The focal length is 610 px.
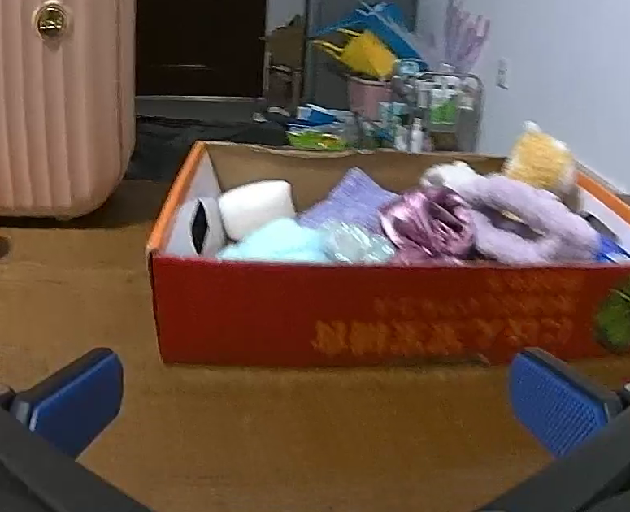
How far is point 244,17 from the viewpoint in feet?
14.765

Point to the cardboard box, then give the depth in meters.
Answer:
(404,313), 0.329 meters

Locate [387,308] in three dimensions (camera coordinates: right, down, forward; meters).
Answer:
(0.039, 0.028, 0.327)

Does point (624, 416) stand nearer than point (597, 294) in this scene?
Yes

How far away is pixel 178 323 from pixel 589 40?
1363 millimetres

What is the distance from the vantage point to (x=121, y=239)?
491 mm

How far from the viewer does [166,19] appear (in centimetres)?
444.4

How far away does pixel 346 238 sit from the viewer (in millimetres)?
392

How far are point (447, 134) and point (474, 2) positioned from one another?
21.00 inches

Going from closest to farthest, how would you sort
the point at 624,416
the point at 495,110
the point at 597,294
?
the point at 624,416, the point at 597,294, the point at 495,110

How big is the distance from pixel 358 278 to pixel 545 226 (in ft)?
0.448

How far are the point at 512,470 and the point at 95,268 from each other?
325mm

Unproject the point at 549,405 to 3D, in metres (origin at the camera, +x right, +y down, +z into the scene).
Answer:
(0.050, 0.033, 0.121)

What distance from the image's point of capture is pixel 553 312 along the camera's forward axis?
0.337 meters

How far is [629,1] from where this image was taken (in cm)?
112.4

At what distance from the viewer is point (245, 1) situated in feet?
14.581

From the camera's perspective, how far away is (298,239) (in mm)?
368

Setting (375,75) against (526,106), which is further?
(375,75)
